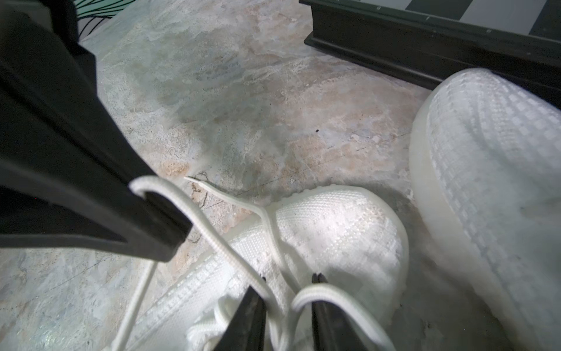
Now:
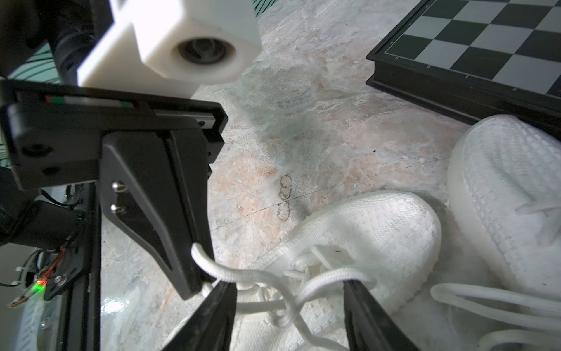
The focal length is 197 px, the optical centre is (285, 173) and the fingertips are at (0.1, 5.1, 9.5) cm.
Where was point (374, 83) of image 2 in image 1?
[314, 42]
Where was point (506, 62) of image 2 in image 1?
out of view
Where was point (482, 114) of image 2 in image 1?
[446, 73]
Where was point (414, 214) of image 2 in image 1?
[369, 226]
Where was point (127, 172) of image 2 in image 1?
out of view
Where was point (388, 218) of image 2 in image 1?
[333, 233]
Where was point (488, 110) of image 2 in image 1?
[454, 67]
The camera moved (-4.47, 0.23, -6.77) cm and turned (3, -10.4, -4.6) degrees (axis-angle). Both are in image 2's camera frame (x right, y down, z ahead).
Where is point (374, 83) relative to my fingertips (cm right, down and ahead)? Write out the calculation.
Same point in image 1: (314, 42)
Lens distortion: small
Corrected for the turn = (314, 42) rotated by (-3, 10.4, 4.6) degrees = (361, 55)
Disparity in y = 55 − 83 = -28 px
Pixels from centre = 55 − 173 = -118 px
Depth = (focal length × move down − pixels from centre × move ahead) ÷ disparity = (197 × 0.23 − (-118) × (-6.77)) ÷ (-28) = (45.31 − 798.86) ÷ (-28) = -753.55 ÷ (-28) = 26.9 cm
Right of the camera ≈ 12.1 cm
Down from the camera ≈ -11.4 cm
Offset = (right, down, depth) − fingertips = (12.1, -11.4, 26.9) − (0.1, 5.1, 9.5) = (12.0, -16.5, 17.4) cm
Would closing now pinch that exact spot? no
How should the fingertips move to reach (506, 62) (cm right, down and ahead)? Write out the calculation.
Same point in image 1: out of view, so can't triangulate
Depth ≈ 17.9 cm
Right of the camera ≈ 20.2 cm
Down from the camera ≈ -9.4 cm
Offset = (right, down, depth) − fingertips = (20.2, -9.4, 17.9) − (0.1, 5.1, 9.5) = (20.1, -14.5, 8.4) cm
Would closing now pinch that exact spot? no
